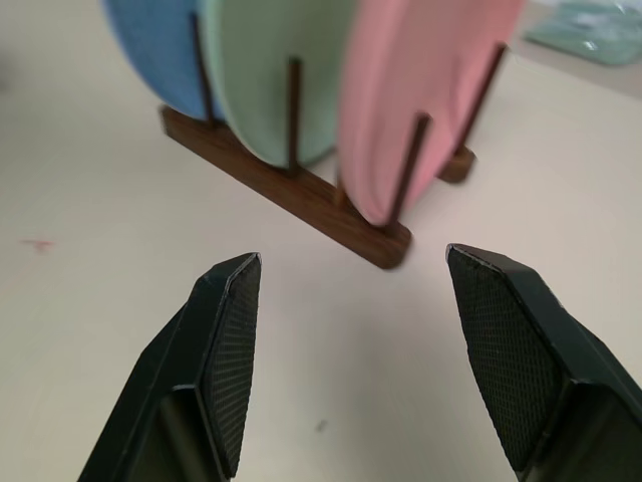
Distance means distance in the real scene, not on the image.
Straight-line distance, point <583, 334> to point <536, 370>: one centimetre.
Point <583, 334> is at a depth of six centimetres.
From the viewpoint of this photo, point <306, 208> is twenty-five centimetres away.
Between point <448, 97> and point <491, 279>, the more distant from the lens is point <448, 97>.
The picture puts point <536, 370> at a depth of six centimetres.
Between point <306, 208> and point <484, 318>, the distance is seventeen centimetres.
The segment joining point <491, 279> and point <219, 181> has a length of twenty-three centimetres.
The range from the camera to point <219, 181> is twenty-eight centimetres.
